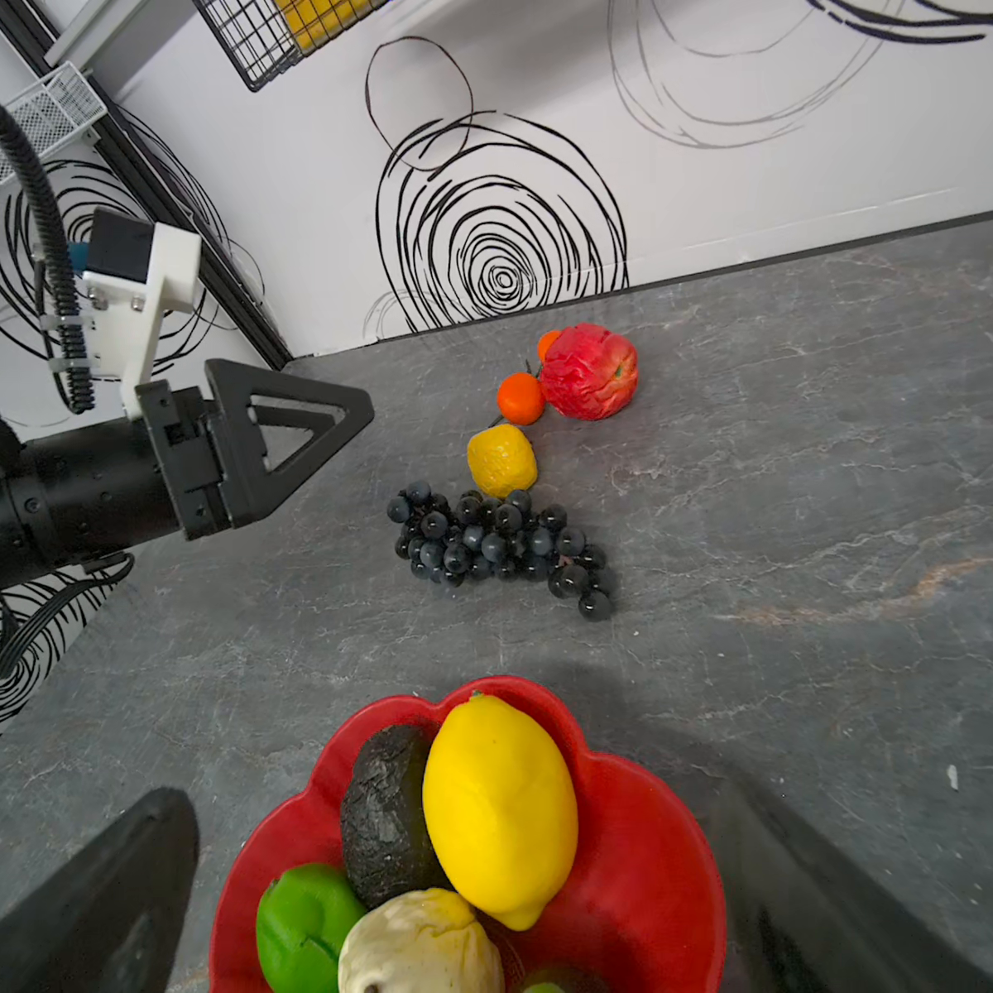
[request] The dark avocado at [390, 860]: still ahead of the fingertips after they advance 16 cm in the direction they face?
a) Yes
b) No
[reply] b
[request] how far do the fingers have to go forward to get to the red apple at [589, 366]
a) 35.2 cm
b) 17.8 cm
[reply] a
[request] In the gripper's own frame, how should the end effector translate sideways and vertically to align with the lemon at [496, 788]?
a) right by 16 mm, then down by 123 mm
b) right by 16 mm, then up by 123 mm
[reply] a
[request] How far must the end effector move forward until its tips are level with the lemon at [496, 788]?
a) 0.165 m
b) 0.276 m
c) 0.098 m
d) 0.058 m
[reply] c
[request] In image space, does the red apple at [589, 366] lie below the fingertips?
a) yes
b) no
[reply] b
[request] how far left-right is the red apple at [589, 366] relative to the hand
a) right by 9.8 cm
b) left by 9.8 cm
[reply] a
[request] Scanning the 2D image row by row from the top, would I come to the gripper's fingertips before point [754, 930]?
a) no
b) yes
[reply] b
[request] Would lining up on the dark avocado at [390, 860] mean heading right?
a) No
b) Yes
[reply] a
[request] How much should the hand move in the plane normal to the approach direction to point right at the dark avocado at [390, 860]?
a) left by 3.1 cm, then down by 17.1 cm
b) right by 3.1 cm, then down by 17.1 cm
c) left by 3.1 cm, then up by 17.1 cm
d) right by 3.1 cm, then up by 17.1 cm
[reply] a
